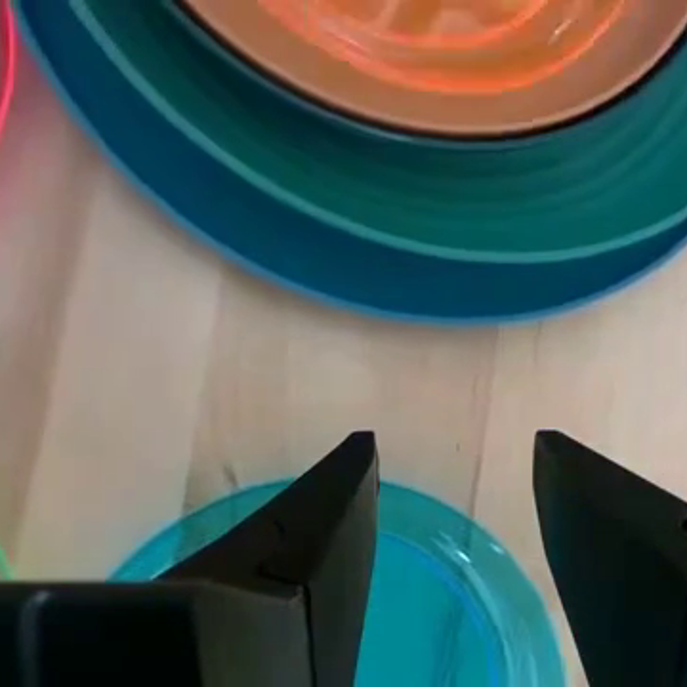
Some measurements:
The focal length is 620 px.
Suppose the image is mirrored across its vertical midline. Is the tan plate at (497, 75) then left or right of centre?
Answer: left
Which side edge, left or right, could the tan plate at (497, 75) reach only after the longer sideways trip?
Answer: left
